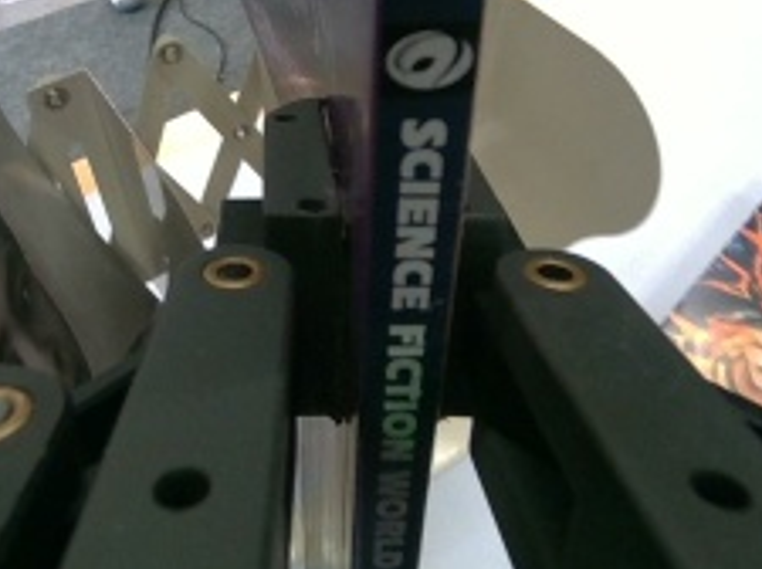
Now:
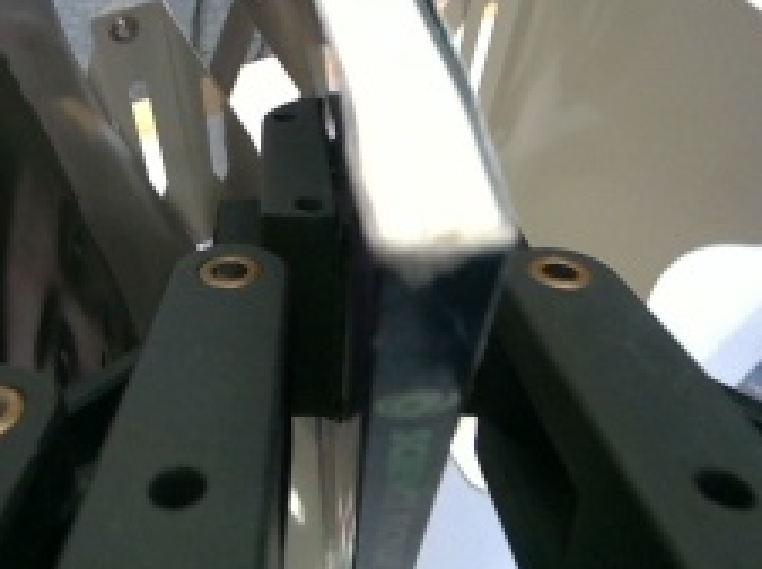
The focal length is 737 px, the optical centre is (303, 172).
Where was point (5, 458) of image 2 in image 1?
on the gripper
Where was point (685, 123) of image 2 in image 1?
[544, 136]
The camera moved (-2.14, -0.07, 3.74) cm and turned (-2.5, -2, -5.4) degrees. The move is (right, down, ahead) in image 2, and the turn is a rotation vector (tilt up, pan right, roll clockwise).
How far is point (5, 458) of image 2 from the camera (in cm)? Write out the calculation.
In image 1: it moves with the camera, so can't triangulate
Estimated depth ≈ 5.5 cm
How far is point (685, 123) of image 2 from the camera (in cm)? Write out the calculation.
In image 1: (544, 136)
Lens distortion: small
Without the rotation = (544, 136) rotated by (2.5, 2, 5.4) degrees = (577, 128)
Disparity in x = 577 − 685 = -108 px
Pixels from centre = 577 − 303 = 274 px
Depth = (focal length × move right − pixels from centre × move ahead) ÷ disparity = (737 × (-2.14) − 274 × 3.74) ÷ (-108) = (-1577.18 − 1024.76) ÷ (-108) = -2601.94 ÷ (-108) = 24.1 cm
